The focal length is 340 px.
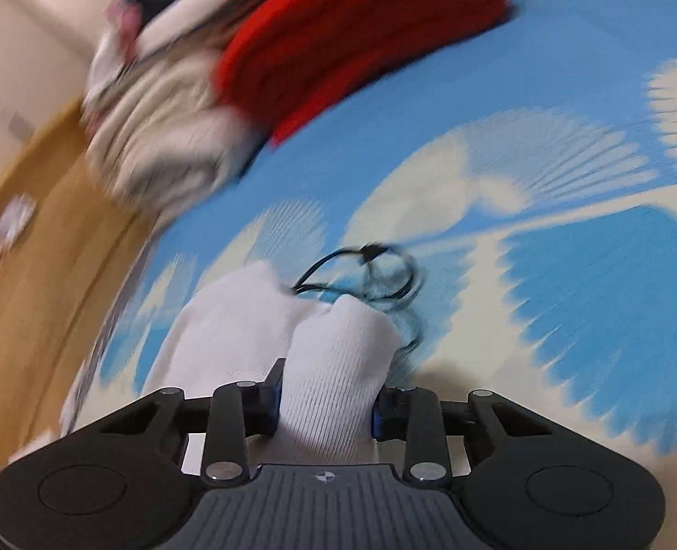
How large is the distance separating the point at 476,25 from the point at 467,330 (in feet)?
1.729

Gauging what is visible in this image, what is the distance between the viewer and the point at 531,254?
0.628ft

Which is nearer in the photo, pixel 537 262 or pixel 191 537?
pixel 191 537

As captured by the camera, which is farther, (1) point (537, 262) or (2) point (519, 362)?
(1) point (537, 262)

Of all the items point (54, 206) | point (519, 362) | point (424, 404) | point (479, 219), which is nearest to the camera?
point (424, 404)

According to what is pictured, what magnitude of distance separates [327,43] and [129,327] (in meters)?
0.700

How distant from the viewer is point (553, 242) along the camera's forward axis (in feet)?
0.604

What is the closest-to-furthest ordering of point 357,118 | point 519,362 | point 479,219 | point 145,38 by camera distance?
point 519,362
point 479,219
point 357,118
point 145,38

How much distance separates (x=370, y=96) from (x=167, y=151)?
502mm

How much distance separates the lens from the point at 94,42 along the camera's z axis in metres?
0.997

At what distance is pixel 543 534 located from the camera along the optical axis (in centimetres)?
3.5

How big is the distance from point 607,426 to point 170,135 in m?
0.895

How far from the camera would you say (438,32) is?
0.458m

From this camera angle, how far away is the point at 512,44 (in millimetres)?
346

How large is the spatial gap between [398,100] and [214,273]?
36.8 centimetres

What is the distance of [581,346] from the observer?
0.462ft

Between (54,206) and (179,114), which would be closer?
(179,114)

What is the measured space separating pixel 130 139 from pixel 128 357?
60.3 cm

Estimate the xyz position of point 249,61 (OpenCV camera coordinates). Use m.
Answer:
(-0.158, -0.393, 0.534)

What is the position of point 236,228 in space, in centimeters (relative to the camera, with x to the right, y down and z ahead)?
(-16.5, -7.7, 54.3)

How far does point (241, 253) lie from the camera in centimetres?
46.8

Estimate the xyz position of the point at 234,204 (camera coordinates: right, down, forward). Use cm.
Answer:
(-19.5, -13.5, 62.7)

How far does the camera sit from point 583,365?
135 millimetres
